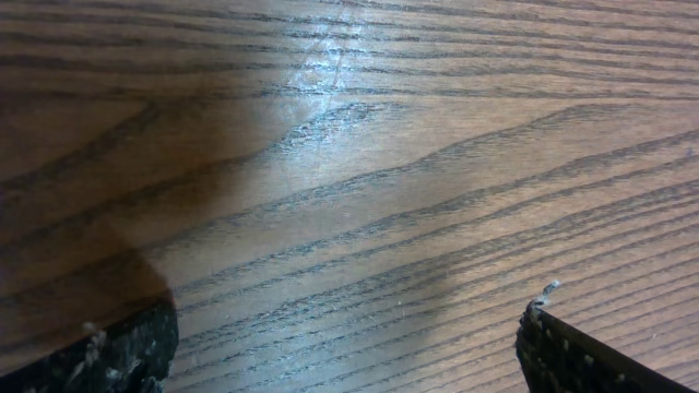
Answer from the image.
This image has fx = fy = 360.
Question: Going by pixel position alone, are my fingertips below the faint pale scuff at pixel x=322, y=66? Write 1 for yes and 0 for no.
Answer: 1

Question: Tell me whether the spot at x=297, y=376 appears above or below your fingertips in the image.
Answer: below

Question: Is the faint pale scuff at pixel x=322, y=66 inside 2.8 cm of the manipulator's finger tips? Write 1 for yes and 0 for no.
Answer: 0

